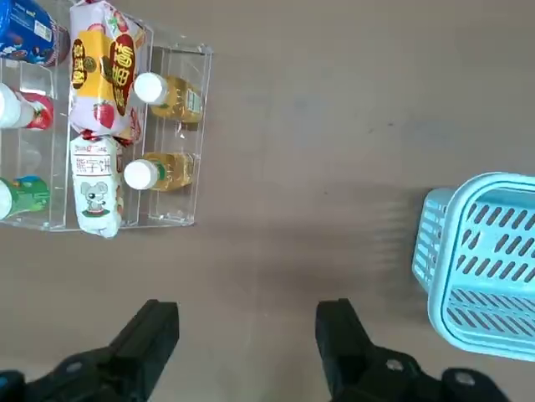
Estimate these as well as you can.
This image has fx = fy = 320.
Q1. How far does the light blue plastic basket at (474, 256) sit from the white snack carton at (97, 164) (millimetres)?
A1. It's about 636 millimetres.

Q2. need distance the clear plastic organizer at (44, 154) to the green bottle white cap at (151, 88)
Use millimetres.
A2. My estimate is 273 millimetres.

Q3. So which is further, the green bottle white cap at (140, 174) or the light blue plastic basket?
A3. That would be the light blue plastic basket.

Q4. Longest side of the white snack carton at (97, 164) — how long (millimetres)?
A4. Roughly 132 millimetres at its longest.

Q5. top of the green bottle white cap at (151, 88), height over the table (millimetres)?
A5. Its top is 164 millimetres up.

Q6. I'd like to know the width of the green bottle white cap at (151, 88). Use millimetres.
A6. I'd estimate 41 millimetres.

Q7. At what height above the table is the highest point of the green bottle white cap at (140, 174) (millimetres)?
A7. It reaches 163 millimetres.

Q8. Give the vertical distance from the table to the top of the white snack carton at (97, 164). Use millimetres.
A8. It reaches 171 millimetres.

